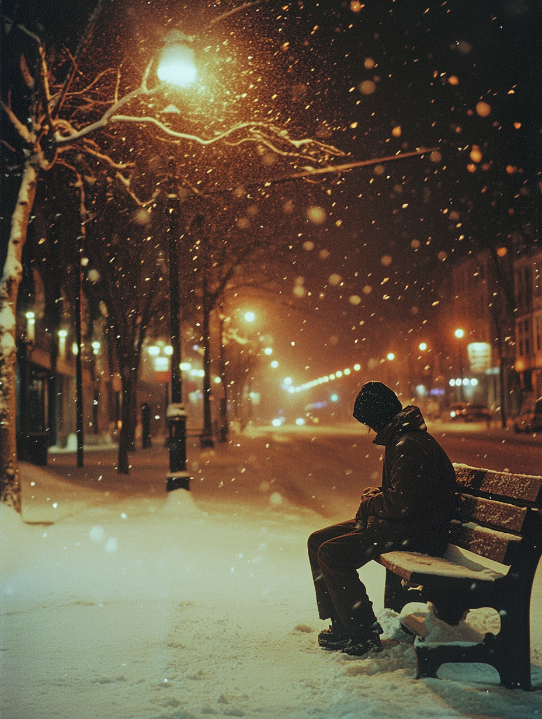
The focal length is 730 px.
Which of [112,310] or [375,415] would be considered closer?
[375,415]

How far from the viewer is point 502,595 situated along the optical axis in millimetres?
3955

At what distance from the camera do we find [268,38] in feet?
35.3

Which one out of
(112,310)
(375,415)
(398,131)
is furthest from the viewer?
(112,310)

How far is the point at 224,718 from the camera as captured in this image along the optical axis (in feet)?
11.6

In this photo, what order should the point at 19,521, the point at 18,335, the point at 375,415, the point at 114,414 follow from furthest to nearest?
the point at 114,414 > the point at 18,335 > the point at 19,521 > the point at 375,415

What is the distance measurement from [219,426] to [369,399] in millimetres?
35103

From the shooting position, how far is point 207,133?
37.6ft

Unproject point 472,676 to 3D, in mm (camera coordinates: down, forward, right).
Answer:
(1815, 4168, 1154)

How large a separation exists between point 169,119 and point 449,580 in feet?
31.6

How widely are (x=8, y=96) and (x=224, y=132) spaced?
4.94 meters

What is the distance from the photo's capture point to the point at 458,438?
35875 mm

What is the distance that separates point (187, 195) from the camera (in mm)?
16250

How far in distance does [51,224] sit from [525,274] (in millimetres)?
42269

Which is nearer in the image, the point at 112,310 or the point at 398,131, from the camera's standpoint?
the point at 398,131

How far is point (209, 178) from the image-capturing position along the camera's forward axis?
47.2 ft

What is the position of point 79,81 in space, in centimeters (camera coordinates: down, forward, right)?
(-451, 1180, -310)

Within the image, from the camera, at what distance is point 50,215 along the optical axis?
21.6m

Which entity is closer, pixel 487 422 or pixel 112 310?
pixel 112 310

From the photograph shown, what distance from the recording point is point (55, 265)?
27484mm

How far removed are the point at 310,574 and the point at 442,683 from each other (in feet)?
9.91

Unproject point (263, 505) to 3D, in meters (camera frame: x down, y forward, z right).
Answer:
(2.52, 12.62, -0.13)

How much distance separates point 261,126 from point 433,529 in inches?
327
